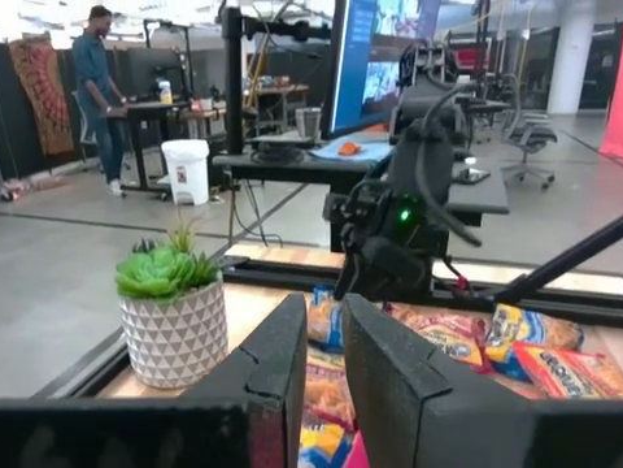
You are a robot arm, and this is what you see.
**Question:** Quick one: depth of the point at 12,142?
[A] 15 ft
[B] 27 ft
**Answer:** A

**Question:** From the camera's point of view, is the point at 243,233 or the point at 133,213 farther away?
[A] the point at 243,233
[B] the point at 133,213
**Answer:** B

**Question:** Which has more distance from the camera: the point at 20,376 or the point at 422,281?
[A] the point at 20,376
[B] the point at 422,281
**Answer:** A

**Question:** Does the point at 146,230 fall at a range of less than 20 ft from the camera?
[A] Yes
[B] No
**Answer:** A

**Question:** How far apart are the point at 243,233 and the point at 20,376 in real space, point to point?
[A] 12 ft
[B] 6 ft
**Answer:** B

